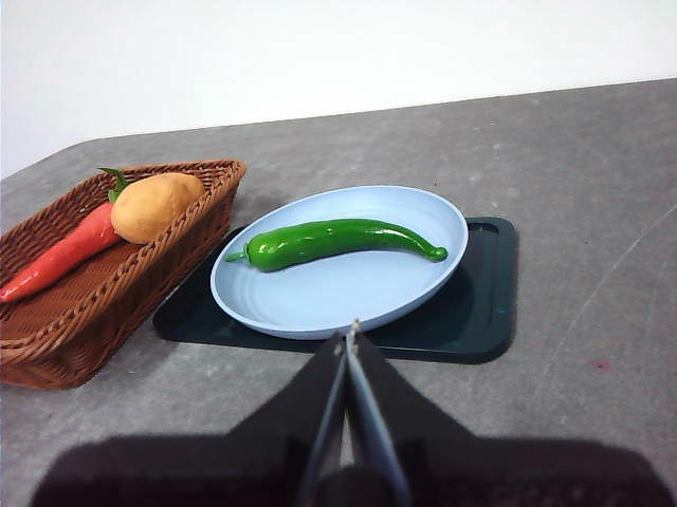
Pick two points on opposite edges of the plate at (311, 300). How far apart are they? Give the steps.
Real size ≈ 19.0 cm
Edges: (210, 287), (467, 237)
Size in pixels = √((467 − 210)² + (287 − 237)²) = 262 px
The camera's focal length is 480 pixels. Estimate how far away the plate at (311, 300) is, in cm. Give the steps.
Distance = focal length × real size / size in pixels = 480 × 19.0 / 262 = 34.8 cm
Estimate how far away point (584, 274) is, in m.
0.334
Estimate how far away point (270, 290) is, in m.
0.376
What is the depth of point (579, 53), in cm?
64.1
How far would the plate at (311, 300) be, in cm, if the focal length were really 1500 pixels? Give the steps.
Distance = focal length × real size / size in pixels = 1500 × 19.0 / 262 = 108.8 cm
